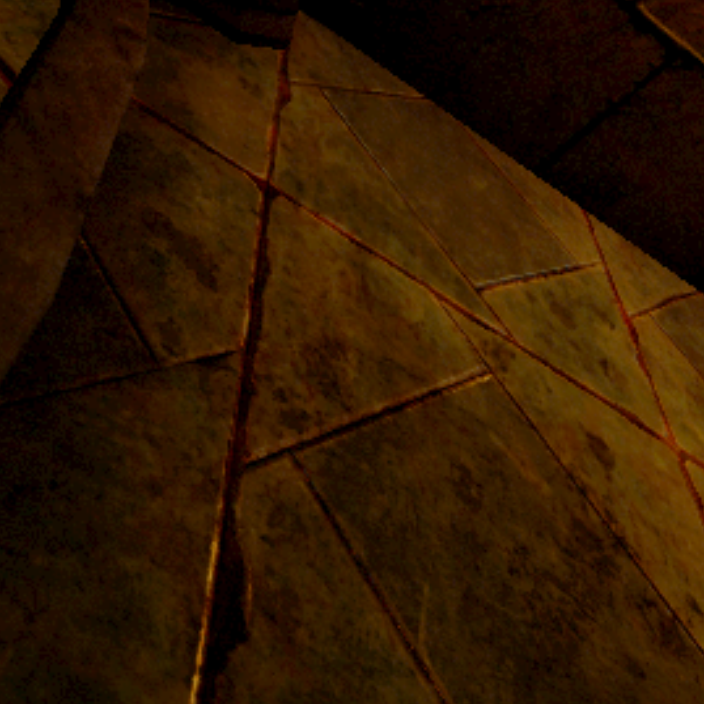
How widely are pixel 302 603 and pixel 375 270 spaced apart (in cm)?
77

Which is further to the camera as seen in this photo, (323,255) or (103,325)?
(323,255)

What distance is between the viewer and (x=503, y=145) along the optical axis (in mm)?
2632

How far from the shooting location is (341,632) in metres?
1.12

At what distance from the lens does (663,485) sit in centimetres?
198

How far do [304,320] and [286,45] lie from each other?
0.93 m

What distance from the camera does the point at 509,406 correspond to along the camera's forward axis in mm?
1741

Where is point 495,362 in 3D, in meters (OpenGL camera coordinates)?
(0.27, -0.01, -1.81)

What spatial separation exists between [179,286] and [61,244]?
0.28 meters

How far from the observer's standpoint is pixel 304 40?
7.12ft

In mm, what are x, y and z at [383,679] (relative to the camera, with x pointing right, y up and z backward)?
(22, -390, -1132)

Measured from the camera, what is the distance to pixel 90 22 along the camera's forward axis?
135 centimetres

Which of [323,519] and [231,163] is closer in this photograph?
[323,519]

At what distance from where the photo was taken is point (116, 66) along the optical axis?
133cm

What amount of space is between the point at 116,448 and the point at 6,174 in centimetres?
38

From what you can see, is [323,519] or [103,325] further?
[323,519]

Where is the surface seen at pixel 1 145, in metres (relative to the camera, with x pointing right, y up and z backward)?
(-0.47, 0.28, -1.03)

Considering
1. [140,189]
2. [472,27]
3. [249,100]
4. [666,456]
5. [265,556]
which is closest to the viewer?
[265,556]

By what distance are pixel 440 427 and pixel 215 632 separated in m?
0.65

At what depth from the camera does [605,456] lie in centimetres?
189

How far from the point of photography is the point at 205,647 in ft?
3.18

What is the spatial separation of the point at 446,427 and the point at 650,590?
0.47 m

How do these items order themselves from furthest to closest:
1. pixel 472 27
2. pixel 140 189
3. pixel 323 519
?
pixel 472 27 → pixel 140 189 → pixel 323 519
